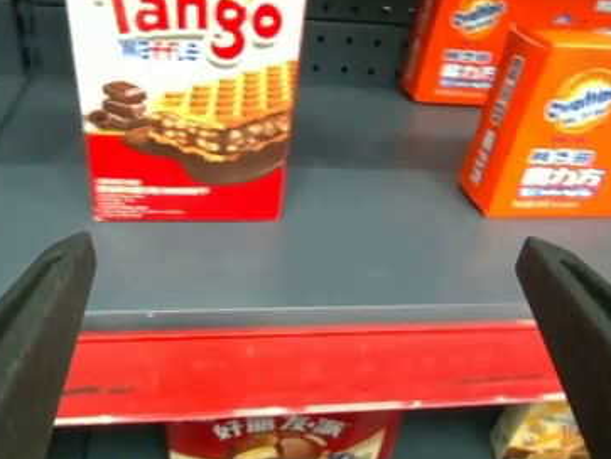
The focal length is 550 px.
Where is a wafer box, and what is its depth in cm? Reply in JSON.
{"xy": [183, 91], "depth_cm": 27.4}
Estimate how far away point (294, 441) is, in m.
0.644
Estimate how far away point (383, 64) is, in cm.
52.5
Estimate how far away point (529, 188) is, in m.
0.327
